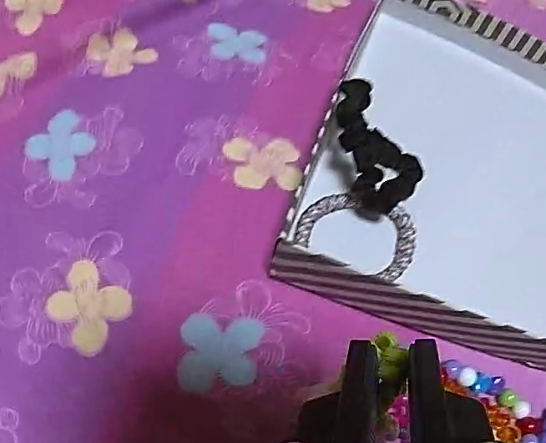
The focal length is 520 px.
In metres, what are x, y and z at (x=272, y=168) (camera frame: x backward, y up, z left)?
(-0.269, 0.027, 0.001)

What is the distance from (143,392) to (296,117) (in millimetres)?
170

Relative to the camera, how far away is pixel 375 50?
325 millimetres

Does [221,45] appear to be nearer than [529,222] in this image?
No

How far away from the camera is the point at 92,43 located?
284 millimetres

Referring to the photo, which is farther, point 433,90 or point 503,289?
point 433,90

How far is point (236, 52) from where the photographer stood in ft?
1.007

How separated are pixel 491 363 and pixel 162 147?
0.201 m

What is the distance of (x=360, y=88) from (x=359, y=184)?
5.0cm

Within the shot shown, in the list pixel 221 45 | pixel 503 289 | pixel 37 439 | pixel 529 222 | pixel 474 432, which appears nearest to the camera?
pixel 474 432

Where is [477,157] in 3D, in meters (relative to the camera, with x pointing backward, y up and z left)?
(-0.295, 0.040, -0.124)

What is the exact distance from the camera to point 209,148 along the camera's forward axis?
0.878 feet

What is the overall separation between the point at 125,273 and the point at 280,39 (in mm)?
180

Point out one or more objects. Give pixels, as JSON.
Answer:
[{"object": "green-tipped beaded strand", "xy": [391, 358]}]

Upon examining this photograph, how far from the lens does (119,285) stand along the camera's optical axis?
22.5 centimetres

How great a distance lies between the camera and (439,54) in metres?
0.335

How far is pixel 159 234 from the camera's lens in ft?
0.790

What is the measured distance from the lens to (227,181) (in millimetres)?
261
